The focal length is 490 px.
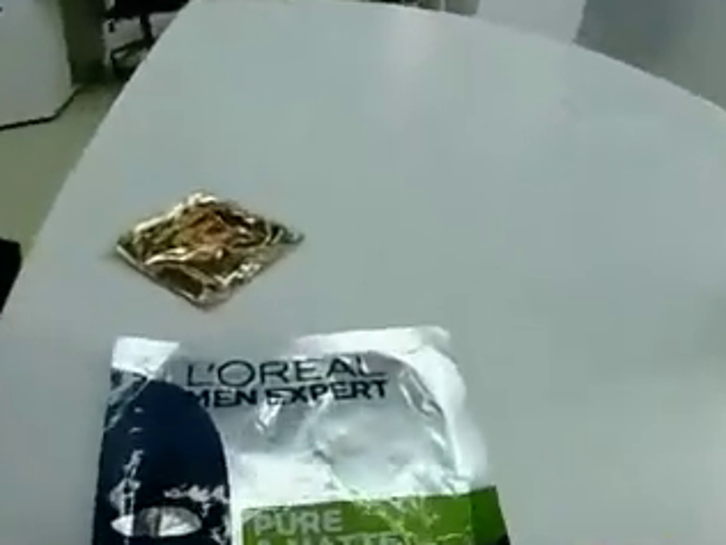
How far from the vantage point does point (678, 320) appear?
0.732ft

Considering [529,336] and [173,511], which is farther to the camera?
[529,336]

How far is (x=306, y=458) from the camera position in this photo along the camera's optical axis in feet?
0.44

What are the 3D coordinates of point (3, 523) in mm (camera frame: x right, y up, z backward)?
(-102, -70, -97)

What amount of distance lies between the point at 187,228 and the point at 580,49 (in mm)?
1055

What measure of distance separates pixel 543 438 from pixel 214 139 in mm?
251

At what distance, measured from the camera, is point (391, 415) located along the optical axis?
0.15 meters

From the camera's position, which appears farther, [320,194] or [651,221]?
[651,221]

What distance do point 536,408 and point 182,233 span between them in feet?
0.54

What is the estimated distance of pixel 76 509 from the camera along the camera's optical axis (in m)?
0.11

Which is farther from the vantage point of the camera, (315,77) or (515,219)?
(315,77)

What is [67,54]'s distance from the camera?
202.6 cm

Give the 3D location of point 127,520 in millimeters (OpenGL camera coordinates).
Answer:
(-62, -66, -107)

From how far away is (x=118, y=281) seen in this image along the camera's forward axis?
0.595 ft

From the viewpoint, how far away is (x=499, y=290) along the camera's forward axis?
211 mm

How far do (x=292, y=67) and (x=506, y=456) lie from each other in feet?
1.30

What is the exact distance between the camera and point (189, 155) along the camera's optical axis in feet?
0.89
